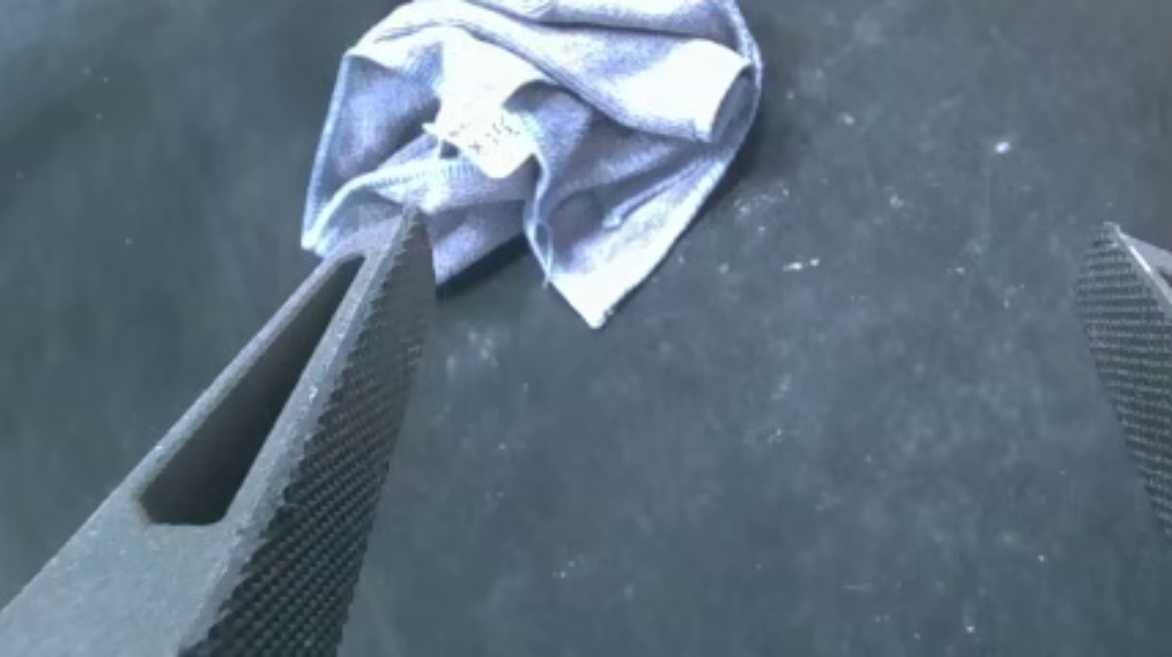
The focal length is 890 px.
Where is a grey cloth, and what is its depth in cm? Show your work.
Pixel: (529, 119)
Opposite edges: (341, 65), (728, 165)
Size in pixels = sqrt((728 - 341)^2 + (165 - 65)^2) = 400 px
Physical size ≈ 13.5 cm
Distance = focal length * physical size / size in pixels = 890 * 13.5 / 400 = 30.0 cm
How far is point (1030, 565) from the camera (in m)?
0.232
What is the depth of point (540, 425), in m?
0.286
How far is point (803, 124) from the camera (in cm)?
30.7
